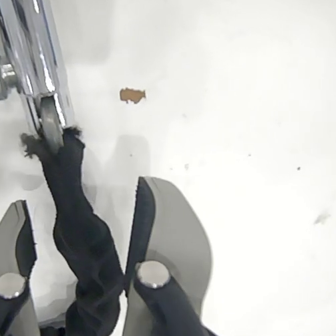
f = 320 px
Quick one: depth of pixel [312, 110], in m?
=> about 0.169 metres
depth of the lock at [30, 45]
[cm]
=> about 9.9 centimetres
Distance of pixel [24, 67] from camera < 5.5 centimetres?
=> no
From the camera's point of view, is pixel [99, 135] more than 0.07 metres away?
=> yes
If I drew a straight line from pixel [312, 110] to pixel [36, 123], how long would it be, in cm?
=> about 12.8 centimetres
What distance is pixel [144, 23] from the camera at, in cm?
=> about 12.4 centimetres
